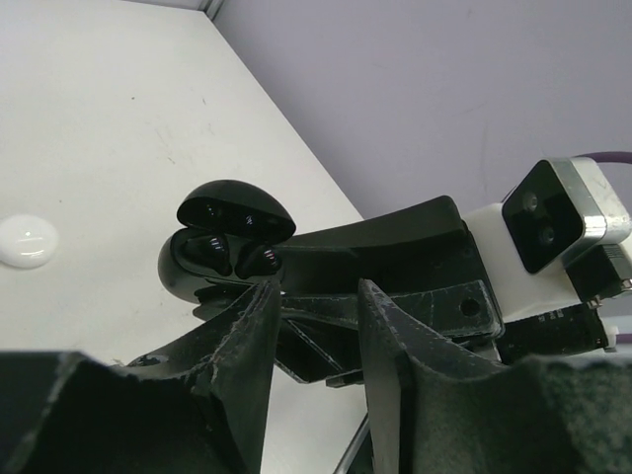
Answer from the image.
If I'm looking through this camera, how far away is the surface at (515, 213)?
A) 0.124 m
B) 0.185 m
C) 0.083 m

B)

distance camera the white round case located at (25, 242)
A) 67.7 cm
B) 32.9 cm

B)

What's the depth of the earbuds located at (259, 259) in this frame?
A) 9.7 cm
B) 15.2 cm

B)

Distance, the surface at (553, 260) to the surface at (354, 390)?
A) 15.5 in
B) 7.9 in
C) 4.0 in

A)

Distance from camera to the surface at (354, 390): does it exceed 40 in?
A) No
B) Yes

A)

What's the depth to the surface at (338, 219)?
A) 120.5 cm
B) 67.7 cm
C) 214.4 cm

B)

